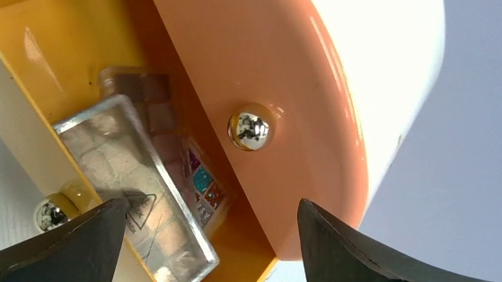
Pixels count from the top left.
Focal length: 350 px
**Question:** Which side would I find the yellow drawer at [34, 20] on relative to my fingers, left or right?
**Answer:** Left

